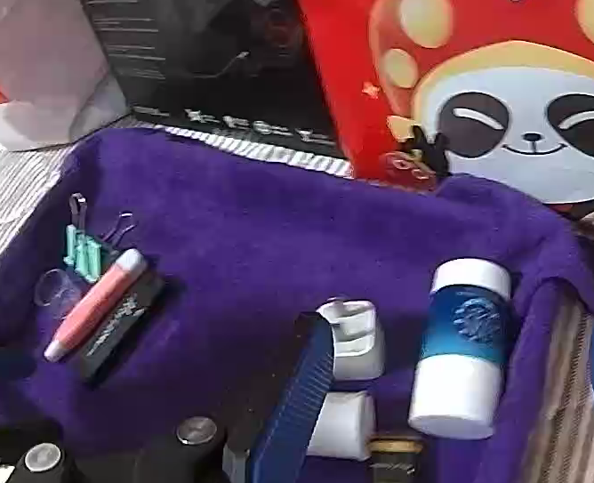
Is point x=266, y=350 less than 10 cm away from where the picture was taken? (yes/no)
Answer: No.
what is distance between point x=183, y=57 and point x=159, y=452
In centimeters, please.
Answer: roughly 31.3 cm
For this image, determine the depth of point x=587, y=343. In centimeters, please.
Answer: Looks like 23.0 cm.
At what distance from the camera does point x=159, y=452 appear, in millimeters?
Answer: Approximately 80 mm.
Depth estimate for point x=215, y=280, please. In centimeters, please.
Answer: About 31.4 cm from the camera.
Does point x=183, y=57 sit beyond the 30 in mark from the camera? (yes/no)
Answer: No.
